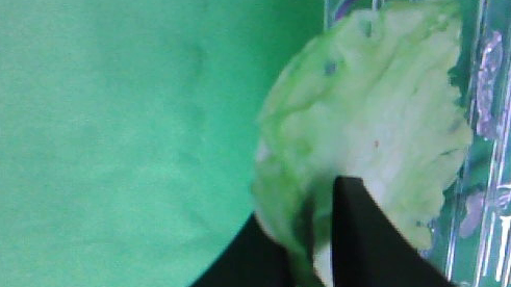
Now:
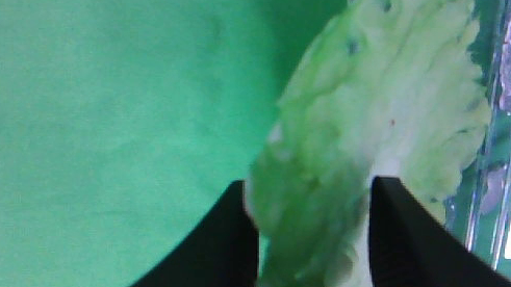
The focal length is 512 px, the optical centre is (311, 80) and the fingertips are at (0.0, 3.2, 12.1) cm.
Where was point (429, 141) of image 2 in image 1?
[414, 164]
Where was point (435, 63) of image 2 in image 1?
[420, 87]
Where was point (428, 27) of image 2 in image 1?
[414, 53]
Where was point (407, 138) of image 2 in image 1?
[392, 161]
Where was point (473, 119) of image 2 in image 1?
[454, 140]
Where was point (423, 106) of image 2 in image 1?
[408, 129]
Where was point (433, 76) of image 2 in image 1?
[418, 99]
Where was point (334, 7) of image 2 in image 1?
[314, 36]
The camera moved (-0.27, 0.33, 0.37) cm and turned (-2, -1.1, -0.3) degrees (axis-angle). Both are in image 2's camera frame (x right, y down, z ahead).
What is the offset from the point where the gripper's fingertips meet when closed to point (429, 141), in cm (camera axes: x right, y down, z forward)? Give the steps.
In image 1: (414, 164)
Lens distortion: small
Corrected for the turn = (414, 164) rotated by (2, 1.1, 0.3) degrees = (423, 147)
Parallax in x = 423 - 429 = -6 px, too small to triangulate
Depth ~ 14.8 cm
Right of the camera = (x - centre x) * depth / focal length = (429 - 311) * 14.8 / 512 = 3.4 cm
Down from the camera = (y - centre y) * depth / focal length = (141 - 80) * 14.8 / 512 = 1.8 cm
From the fingertips = (right, down, depth) - fingertips = (3.4, 1.8, 14.8) - (0.0, 3.2, 12.1) = (3.4, -1.4, 2.7) cm
Between the fingers? no
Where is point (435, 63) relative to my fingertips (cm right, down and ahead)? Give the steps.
In image 1: (420, 87)
Lens distortion: small
Corrected for the turn = (420, 87) rotated by (2, 1.1, 0.3) degrees = (430, 70)
Parallax in y = 70 - 63 = 7 px, too small to triangulate
Depth ~ 13.6 cm
Right of the camera = (x - centre x) * depth / focal length = (435 - 311) * 13.6 / 512 = 3.3 cm
Down from the camera = (y - centre y) * depth / focal length = (63 - 80) * 13.6 / 512 = -0.5 cm
From the fingertips = (right, down, depth) - fingertips = (3.3, -0.5, 13.6) - (0.0, 3.2, 12.1) = (3.3, -3.7, 1.5) cm
Between the fingers? no
